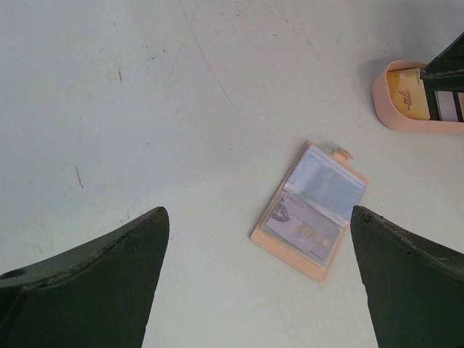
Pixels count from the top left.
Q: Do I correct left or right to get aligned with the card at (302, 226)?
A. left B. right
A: B. right
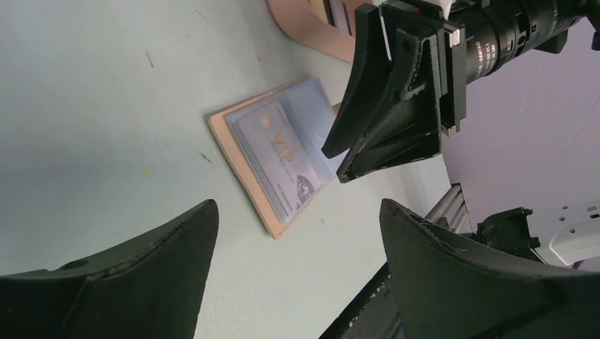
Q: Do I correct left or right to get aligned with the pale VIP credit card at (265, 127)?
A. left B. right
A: A. left
